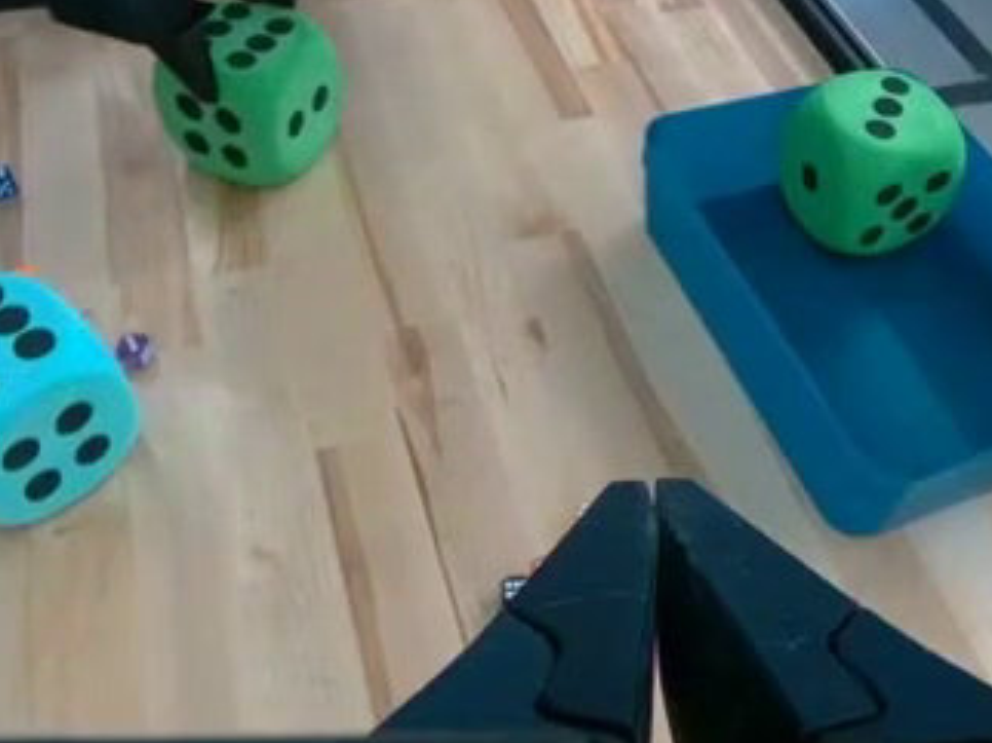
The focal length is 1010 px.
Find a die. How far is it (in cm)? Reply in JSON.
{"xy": [873, 140], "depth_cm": 54.3}
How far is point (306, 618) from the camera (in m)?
0.441
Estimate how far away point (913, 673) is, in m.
0.064
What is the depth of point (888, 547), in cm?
48.4
